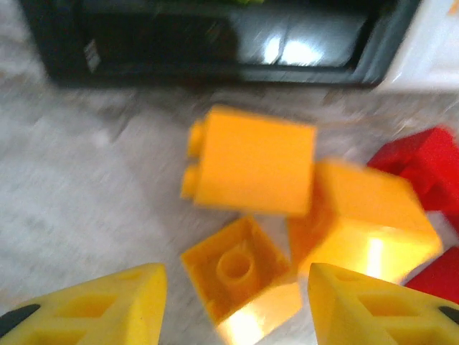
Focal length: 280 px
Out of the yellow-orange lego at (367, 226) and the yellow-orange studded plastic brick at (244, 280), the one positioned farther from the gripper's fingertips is the yellow-orange lego.
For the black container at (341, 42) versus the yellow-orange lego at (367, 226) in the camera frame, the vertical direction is up.
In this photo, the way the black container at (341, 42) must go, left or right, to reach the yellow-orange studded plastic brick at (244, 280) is left.
